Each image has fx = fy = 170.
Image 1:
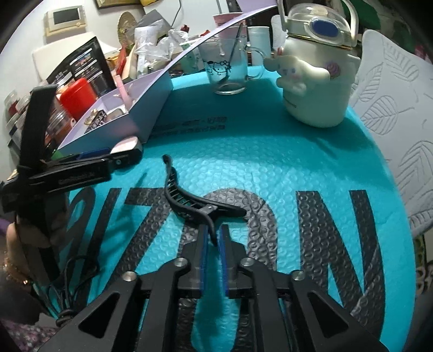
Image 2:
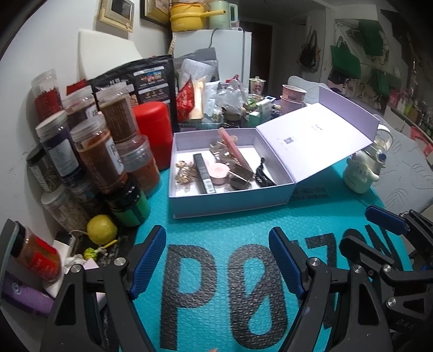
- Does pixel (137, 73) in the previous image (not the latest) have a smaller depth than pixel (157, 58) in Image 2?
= no
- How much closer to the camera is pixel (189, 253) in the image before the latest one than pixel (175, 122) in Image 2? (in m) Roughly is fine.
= 0.38
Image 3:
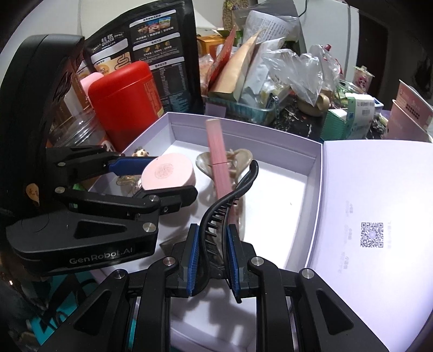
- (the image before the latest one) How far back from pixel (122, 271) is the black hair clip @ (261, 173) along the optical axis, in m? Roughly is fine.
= 0.28
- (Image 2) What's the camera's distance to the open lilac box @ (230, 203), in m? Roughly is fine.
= 0.28
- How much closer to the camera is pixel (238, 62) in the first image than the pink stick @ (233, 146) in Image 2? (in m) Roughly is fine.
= 0.14
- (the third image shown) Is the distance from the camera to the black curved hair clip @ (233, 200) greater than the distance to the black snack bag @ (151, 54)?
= no
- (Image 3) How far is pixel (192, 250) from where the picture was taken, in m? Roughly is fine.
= 0.09
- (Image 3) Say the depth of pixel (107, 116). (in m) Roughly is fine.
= 0.18
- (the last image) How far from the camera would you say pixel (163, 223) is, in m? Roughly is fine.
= 0.18
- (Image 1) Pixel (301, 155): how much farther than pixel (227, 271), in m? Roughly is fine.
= 0.09
